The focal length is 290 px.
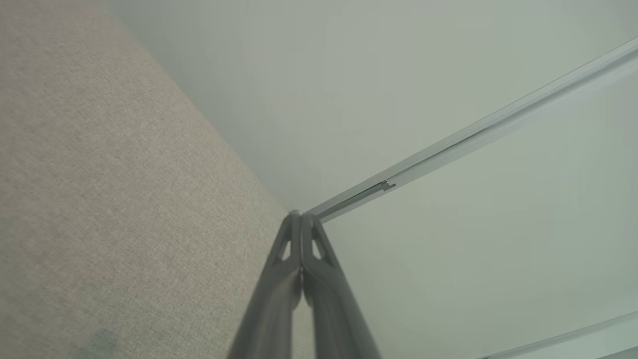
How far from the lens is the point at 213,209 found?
0.250m

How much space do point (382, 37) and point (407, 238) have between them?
560mm

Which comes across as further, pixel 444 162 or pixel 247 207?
pixel 444 162

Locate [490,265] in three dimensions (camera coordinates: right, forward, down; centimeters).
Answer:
(55.7, 92.3, 27.8)

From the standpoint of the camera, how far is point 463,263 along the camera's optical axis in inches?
36.31

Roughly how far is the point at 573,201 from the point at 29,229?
42.81 inches

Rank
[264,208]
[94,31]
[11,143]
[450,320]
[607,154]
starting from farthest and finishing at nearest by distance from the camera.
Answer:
[450,320] → [607,154] → [264,208] → [94,31] → [11,143]

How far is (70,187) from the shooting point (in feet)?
0.499

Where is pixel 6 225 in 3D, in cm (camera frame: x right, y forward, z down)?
(-14.4, 11.7, 2.0)

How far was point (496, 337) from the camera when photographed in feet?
3.562

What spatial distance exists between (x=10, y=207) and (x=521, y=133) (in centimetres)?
89.0

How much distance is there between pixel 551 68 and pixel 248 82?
671 mm

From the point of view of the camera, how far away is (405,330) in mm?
1087

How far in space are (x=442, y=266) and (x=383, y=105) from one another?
1.884ft

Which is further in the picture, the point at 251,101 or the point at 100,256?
the point at 251,101

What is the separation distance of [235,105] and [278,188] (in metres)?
0.244

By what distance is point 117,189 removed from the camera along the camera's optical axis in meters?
0.178

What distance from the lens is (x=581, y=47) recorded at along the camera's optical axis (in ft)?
2.058

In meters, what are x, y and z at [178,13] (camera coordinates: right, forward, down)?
(-0.290, 0.590, -0.341)

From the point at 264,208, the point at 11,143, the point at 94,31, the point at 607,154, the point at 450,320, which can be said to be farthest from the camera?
the point at 450,320

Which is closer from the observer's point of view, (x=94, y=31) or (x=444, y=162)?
(x=94, y=31)

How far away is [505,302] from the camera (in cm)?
99.7

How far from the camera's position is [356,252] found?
2.996 ft
